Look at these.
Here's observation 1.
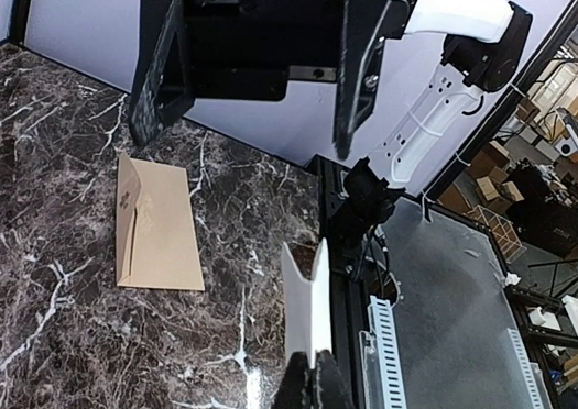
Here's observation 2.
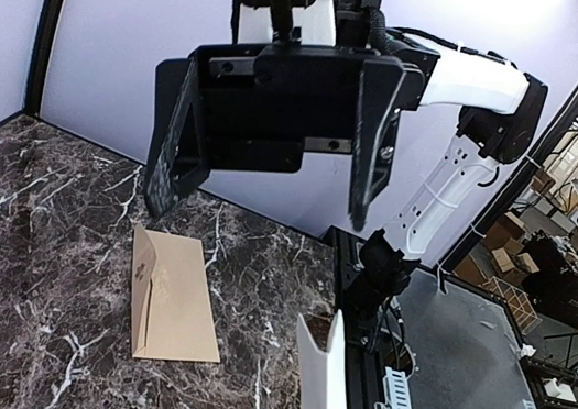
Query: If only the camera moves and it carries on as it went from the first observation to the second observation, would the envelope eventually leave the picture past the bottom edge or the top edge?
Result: The bottom edge
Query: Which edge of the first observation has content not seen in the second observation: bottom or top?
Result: Bottom
